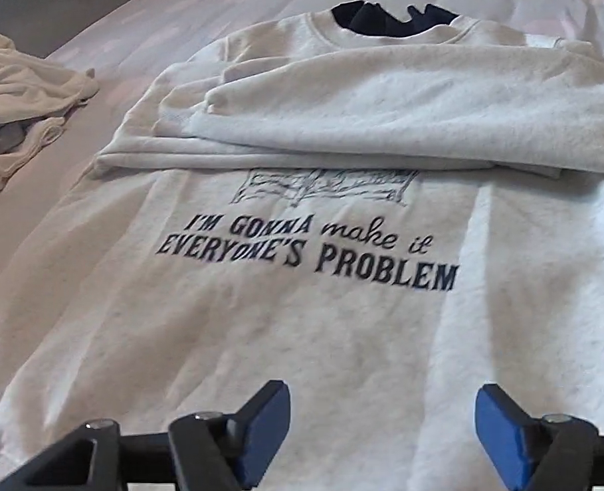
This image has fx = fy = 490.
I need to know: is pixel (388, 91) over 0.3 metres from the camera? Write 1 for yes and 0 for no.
1
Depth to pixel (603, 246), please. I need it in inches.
Approximately 10.1 inches.
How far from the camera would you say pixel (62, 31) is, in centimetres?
Approximately 170.3 centimetres.
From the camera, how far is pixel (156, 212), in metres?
Approximately 0.390 metres.
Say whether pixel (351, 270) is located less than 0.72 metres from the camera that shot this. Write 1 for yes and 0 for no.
1
